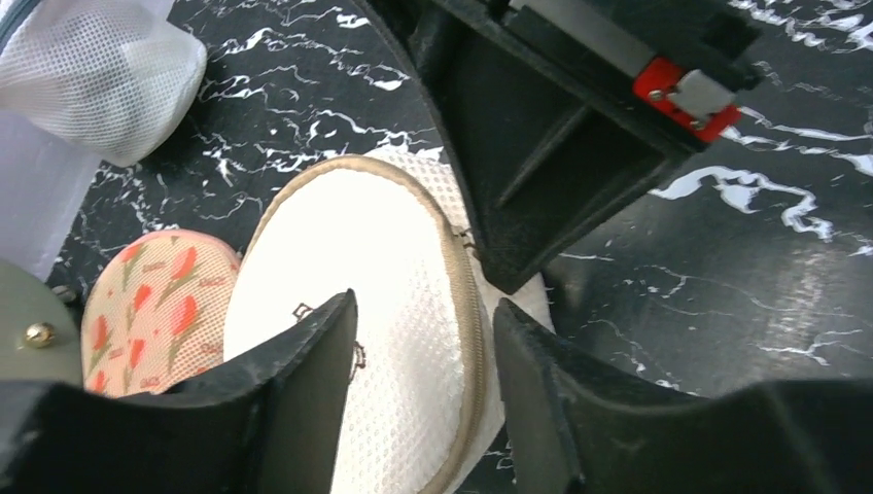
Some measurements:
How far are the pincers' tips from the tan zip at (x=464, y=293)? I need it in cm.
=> 1.5 centimeters.
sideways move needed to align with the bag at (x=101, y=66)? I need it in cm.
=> 27.4 centimeters to the left.
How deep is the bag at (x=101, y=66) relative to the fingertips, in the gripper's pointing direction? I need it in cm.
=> 27.2 centimeters.
